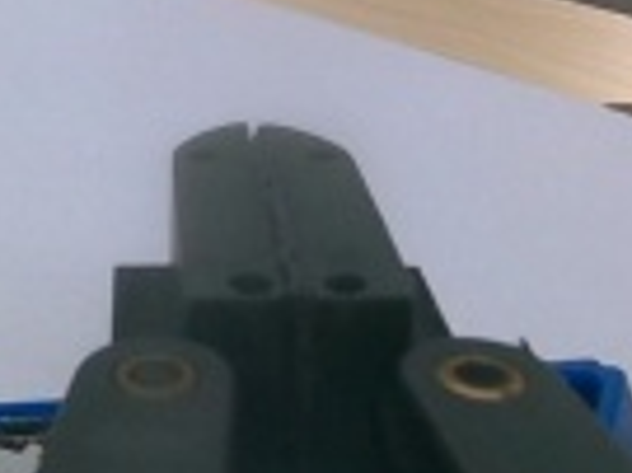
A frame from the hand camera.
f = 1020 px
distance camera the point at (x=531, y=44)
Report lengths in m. The point at (x=531, y=44) sits about 0.366 meters away.
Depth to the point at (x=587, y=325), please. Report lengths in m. The point at (x=587, y=325) sits about 0.235 meters away.
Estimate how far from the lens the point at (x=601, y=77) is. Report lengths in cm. Its depth is about 35.6 centimeters.
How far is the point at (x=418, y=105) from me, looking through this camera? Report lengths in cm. It's roughly 29.0 centimeters from the lens.
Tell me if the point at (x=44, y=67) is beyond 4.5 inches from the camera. Yes
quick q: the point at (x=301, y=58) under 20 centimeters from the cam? No
